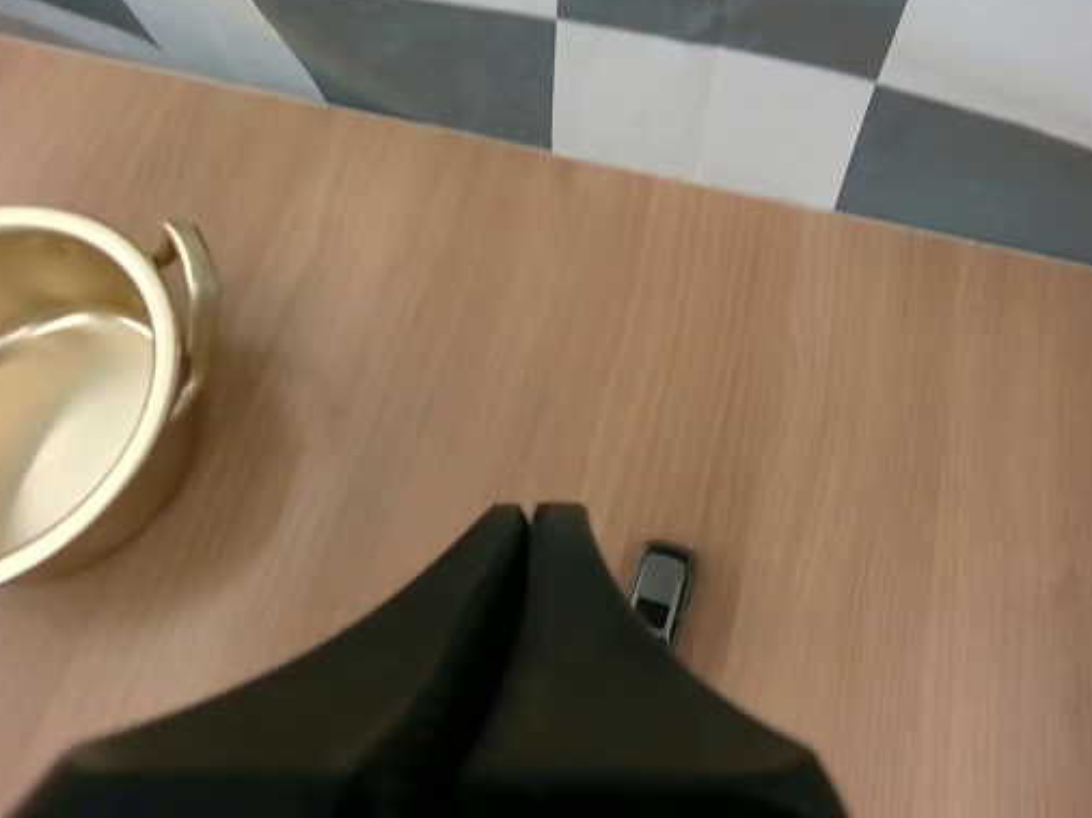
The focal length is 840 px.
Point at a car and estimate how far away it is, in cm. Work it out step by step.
Location: (661, 583)
Opposite edges: (633, 586), (688, 600)
Span in pixels = sqrt((688 - 633)^2 + (600 - 586)^2) = 57 px
Real span ≈ 2.3 cm
Distance from the camera = focal length * real span / span in pixels = 840 * 2.3 / 57 = 33.9 cm
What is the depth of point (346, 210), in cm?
44.4
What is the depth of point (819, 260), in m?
0.437
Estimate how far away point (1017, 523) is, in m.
0.382
